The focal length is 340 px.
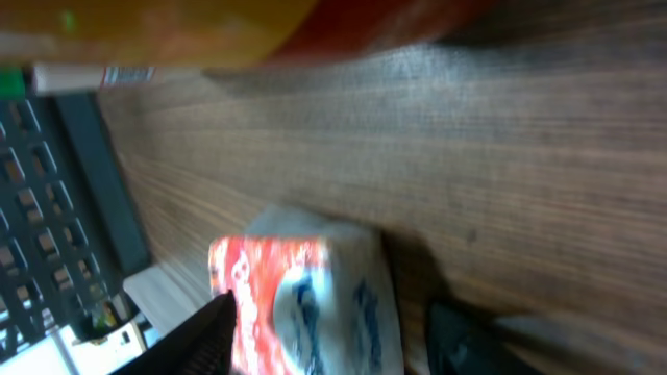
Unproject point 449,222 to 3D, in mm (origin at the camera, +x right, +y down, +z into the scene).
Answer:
(30, 9, 84)

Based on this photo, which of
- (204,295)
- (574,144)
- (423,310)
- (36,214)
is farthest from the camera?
(36,214)

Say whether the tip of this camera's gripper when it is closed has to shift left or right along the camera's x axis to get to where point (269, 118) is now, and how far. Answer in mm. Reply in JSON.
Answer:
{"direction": "left", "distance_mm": 22}

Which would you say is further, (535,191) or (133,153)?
(133,153)

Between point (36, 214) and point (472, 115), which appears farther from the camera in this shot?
point (36, 214)

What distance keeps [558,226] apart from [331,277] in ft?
0.166

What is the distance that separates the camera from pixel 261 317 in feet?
0.342

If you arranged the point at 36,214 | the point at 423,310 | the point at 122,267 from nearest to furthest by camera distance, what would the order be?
the point at 423,310, the point at 36,214, the point at 122,267

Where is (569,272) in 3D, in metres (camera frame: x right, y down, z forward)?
(0.049, 0.017, 0.068)

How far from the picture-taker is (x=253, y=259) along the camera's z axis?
107 millimetres

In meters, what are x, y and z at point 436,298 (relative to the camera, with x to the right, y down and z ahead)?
(0.030, 0.032, 0.095)

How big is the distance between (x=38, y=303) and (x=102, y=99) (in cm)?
18.5

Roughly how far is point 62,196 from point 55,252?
1.97 inches

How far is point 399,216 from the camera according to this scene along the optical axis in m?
0.095

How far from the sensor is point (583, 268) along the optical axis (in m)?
0.066

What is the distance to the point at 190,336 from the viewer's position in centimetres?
6.7

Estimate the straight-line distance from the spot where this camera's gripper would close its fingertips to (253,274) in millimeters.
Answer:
28

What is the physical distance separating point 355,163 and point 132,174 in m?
0.269

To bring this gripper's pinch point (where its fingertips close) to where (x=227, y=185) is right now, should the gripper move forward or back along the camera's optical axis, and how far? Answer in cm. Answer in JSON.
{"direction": "forward", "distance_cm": 7.3}

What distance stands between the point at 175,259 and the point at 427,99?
0.888 feet

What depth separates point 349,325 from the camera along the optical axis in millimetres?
85

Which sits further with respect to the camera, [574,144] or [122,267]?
[122,267]

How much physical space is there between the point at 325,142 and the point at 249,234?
1.57 inches

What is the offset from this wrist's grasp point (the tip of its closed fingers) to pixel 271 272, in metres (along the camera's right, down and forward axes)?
(-0.017, -0.010, 0.005)

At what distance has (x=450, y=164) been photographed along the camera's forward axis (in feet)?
0.260

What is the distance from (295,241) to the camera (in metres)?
0.093

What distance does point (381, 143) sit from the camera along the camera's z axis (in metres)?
0.092
